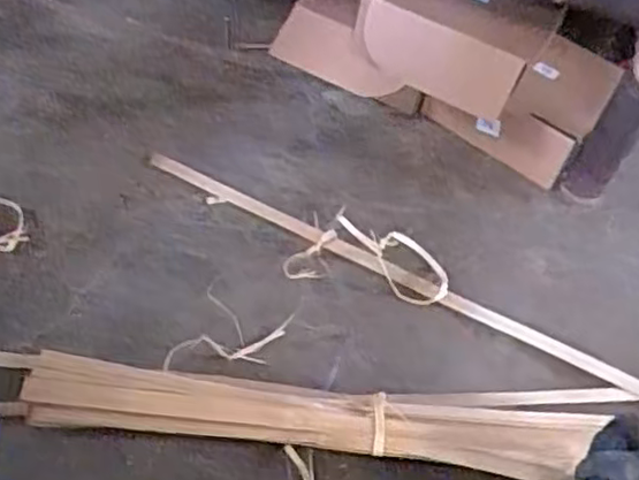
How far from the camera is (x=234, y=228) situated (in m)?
1.063

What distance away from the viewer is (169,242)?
1033 mm

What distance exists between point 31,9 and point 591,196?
0.984 m

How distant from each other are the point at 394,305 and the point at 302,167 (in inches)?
11.89

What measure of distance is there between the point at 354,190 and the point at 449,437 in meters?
0.453

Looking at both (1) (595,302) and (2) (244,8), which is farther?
(2) (244,8)

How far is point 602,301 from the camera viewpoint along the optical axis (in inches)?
44.52

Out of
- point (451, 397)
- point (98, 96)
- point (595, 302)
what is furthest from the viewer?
point (98, 96)

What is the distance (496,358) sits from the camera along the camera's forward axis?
3.190 ft

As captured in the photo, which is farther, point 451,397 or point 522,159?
point 522,159

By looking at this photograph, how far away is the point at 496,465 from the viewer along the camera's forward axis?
852 mm

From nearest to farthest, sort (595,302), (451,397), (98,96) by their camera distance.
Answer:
(451,397) < (595,302) < (98,96)

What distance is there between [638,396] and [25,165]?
87.5 cm

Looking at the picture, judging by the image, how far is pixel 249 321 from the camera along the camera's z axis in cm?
94.9

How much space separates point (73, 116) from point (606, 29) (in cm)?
80.9

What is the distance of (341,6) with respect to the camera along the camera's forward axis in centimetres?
125.9

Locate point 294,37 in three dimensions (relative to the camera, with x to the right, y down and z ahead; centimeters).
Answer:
(-4.4, -35.0, 131.3)

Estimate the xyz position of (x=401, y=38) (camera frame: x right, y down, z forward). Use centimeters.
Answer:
(13.1, -32.3, 122.8)

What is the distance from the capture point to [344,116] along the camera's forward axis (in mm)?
1304

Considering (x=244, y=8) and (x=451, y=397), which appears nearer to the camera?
(x=451, y=397)

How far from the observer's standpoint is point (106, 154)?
3.681 ft

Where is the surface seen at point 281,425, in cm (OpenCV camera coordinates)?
(-4.1, 19.9, 81.4)

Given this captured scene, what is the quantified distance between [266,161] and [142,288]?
315 mm
